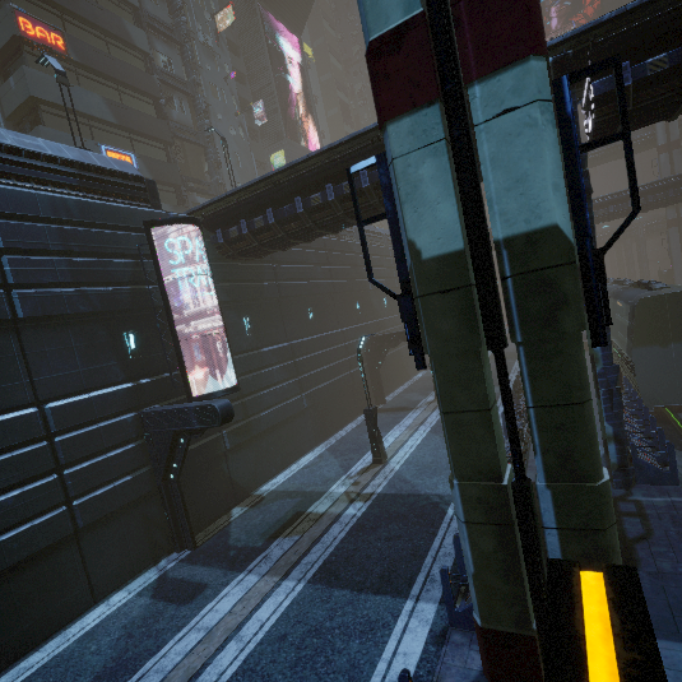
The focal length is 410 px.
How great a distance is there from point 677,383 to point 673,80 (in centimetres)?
1194

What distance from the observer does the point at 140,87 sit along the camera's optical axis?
2789 centimetres

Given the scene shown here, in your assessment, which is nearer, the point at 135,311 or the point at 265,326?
the point at 135,311

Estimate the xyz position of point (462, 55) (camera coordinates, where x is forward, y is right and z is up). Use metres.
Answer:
(5.45, 1.54, 3.63)

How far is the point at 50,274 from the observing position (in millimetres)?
11626

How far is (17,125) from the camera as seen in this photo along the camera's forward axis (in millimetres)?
23287

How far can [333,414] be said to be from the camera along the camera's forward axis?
24.3m

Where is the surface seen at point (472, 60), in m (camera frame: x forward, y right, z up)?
(5.41, 1.66, 3.54)

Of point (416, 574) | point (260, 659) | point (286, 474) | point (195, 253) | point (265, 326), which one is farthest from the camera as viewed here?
point (265, 326)

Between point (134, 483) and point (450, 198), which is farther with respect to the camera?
point (134, 483)

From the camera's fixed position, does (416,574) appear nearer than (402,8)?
No

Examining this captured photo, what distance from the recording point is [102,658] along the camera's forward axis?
9.00m

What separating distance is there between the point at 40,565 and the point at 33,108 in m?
23.6

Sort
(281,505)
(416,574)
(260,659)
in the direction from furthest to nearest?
(281,505), (416,574), (260,659)

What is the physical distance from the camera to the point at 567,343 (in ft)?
17.7

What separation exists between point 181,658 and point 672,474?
13.6m

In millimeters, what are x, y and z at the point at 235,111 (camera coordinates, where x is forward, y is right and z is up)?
(41454, -10516, 22534)

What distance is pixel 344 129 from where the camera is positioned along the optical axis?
76673mm

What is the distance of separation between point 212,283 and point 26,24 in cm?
1888

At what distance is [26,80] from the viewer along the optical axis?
21516 mm

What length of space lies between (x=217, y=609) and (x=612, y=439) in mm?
11737

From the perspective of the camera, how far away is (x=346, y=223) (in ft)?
53.3

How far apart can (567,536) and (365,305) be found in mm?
25876
